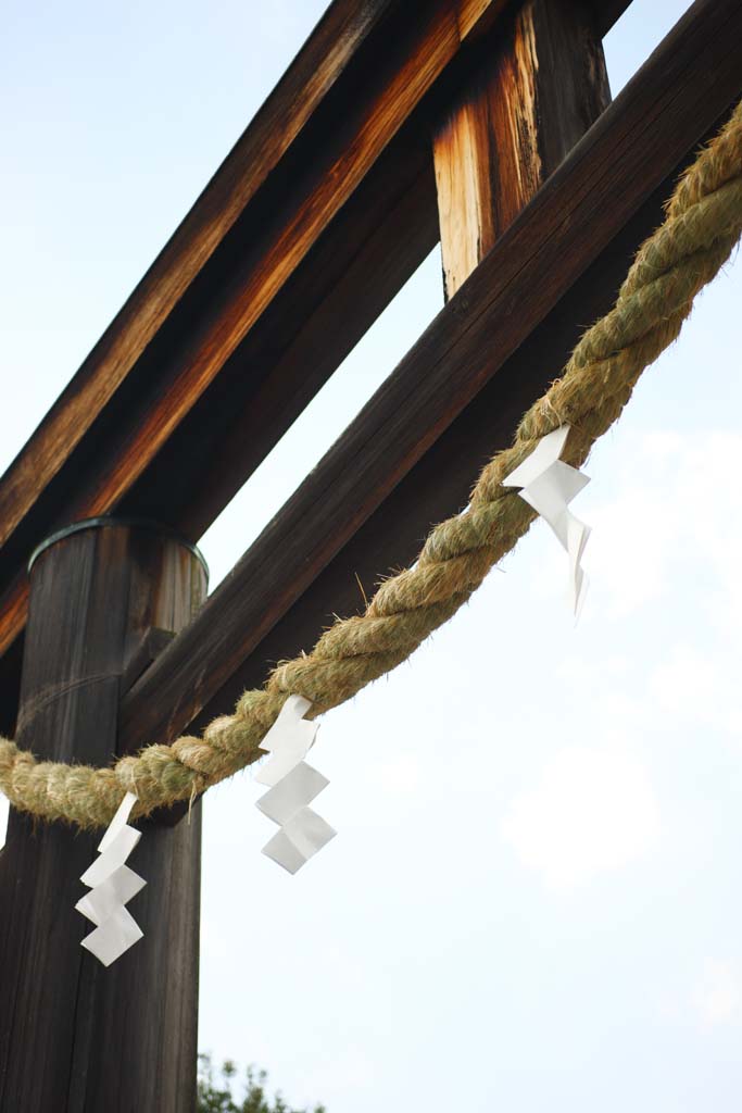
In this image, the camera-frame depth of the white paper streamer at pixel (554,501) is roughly 3.48 meters.
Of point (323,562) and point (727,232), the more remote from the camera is point (323,562).
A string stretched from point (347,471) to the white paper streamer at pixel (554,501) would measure 0.96 meters.
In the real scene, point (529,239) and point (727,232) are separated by 0.64 meters, point to point.
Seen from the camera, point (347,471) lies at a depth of 4.35 meters.
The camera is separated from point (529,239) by 3.89 meters.
